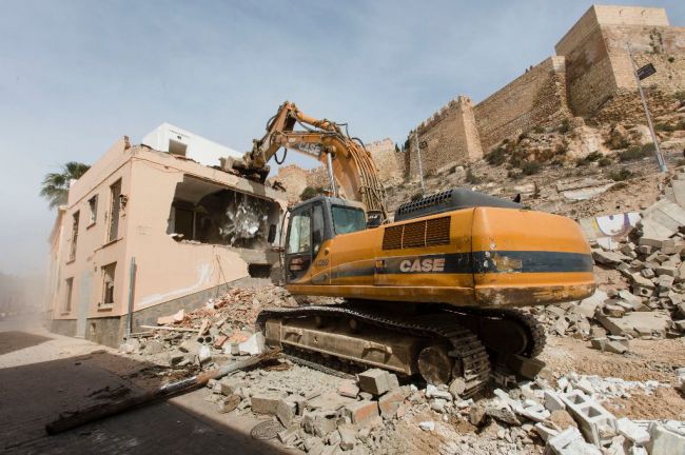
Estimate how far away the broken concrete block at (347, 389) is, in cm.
420.5
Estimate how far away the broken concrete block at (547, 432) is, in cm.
299.4
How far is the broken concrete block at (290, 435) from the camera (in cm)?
357.6
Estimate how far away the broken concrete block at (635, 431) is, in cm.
280.1
